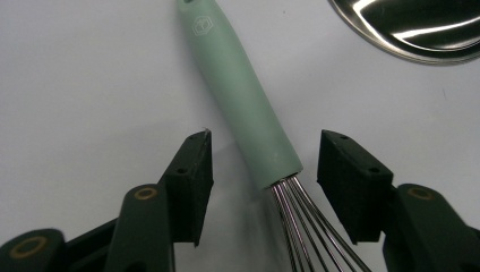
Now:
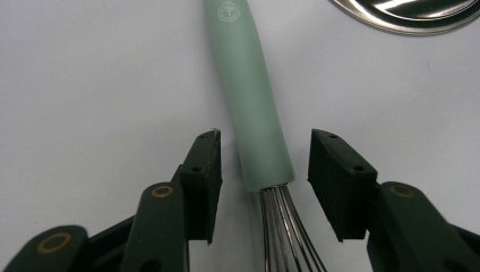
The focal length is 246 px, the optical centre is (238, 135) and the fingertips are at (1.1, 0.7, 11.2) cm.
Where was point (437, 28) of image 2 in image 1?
[452, 59]
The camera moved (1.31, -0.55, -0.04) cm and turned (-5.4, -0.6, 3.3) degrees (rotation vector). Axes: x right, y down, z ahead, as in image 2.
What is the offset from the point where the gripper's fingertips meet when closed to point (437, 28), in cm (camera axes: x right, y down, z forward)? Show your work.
In image 1: (452, 59)
Lens distortion: small
Without the rotation = (452, 59) rotated by (5.4, 0.6, -3.3) degrees = (459, 19)
Shift in x = 459 − 437 = 22 px
Pixels from centre = 459 − 238 = 221 px
Depth = (focal length × move right − pixels from centre × move ahead) / shift = (246 × 1.31 − 221 × (-0.04)) / 22 = (322.26 − (-8.84)) / 22 = 331.1 / 22 = 15.1 cm
Right of the camera ≈ 12.4 cm
Down from the camera ≈ -6.6 cm
From the fingertips = (right, down, depth) − fingertips = (12.4, -6.6, 15.1) − (1.1, 0.7, 11.2) = (11.3, -7.3, 3.9) cm
Between the fingers? no
